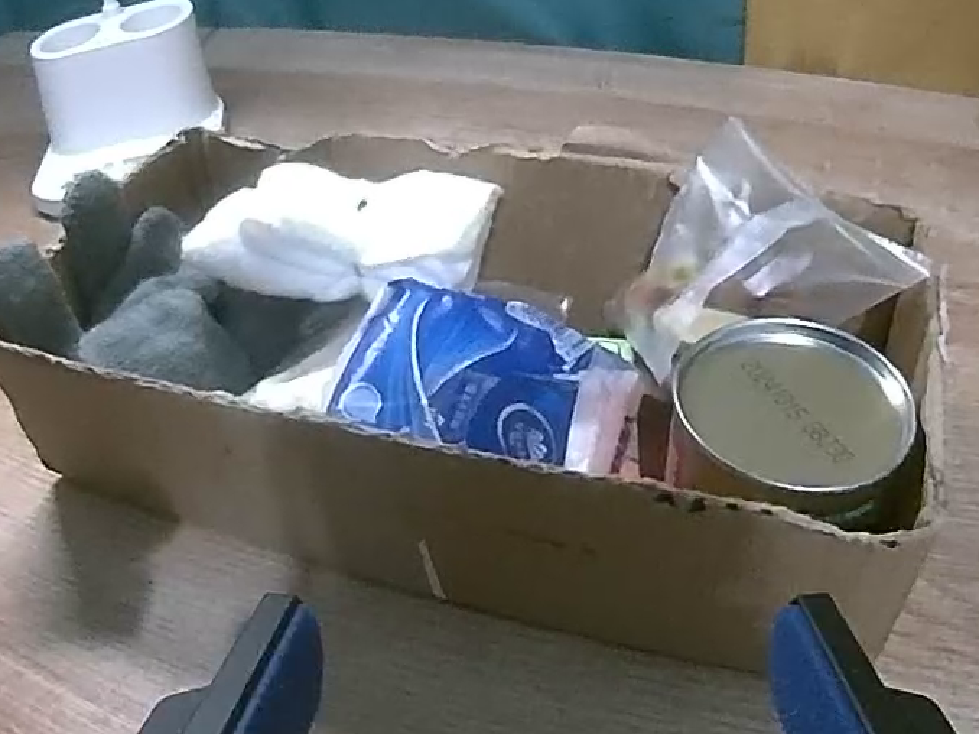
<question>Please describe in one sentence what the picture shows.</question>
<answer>The picture shows an open cardboard box on a wooden surface, holding a tin can, a blue packet, a clear plastic bag and soft grey and white items, with the tips of a gripper visible at the bottom edge and a white object standing behind the box.</answer>
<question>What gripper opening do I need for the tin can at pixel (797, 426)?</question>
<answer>approx. 5.7 centimeters</answer>
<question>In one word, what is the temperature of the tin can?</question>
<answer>Unknown.</answer>
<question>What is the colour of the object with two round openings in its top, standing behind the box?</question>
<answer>White.</answer>
